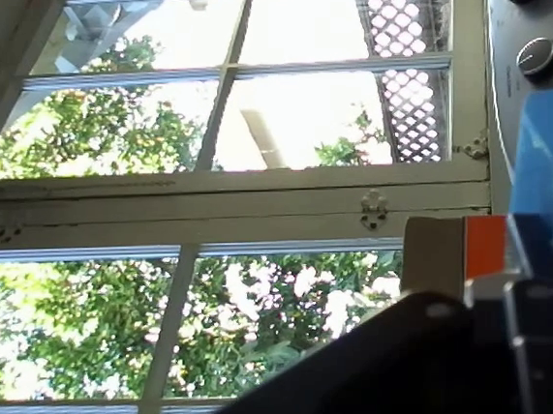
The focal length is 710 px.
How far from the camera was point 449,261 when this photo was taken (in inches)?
16.00

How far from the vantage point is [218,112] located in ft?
4.502

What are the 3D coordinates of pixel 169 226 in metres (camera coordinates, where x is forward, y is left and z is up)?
(1.210, 0.167, -0.031)

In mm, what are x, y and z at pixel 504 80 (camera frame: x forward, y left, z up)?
(818, -271, 152)

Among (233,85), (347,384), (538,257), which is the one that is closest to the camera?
(347,384)

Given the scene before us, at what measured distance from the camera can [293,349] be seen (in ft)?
3.572

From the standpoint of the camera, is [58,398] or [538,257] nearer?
[538,257]

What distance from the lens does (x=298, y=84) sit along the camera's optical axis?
4.511 feet

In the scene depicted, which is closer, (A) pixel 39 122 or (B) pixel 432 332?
(B) pixel 432 332

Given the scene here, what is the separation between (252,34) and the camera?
150.3 centimetres

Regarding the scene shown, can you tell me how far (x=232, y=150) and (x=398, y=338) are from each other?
47.58 inches

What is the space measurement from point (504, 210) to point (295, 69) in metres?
0.560

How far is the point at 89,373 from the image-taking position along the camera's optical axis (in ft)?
3.933

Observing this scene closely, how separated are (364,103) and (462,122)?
0.697 ft

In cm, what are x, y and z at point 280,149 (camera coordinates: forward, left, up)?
(130.0, -0.9, 10.4)

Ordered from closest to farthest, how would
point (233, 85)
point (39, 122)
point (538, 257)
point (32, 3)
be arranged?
point (538, 257), point (233, 85), point (39, 122), point (32, 3)

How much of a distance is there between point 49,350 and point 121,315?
126mm

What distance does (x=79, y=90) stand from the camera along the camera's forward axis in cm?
154.8

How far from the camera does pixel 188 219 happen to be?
1.208m

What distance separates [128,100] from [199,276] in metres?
0.471

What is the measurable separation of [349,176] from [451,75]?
0.294m

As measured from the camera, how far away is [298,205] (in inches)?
45.31

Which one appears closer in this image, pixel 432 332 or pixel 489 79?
pixel 432 332
